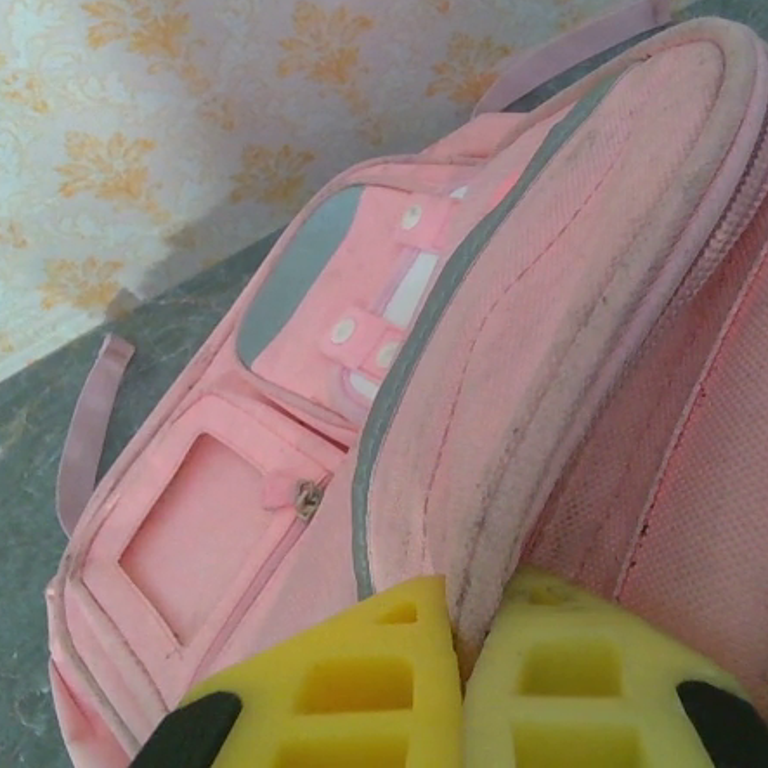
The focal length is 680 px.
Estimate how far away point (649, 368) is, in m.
0.094
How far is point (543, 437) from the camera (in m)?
0.083
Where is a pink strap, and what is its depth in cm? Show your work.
Location: (82, 455)
Endpoints: (62, 524), (116, 337)
Size in pixels = sqrt((116 - 62)**2 + (524 - 337)**2) = 195 px
Physical size ~ 12.3 cm
Distance = focal length * physical size / size in pixels = 680 * 12.3 / 195 = 42.9 cm
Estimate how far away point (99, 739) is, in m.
0.300
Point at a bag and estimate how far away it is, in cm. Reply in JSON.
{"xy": [644, 338], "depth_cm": 8.8}
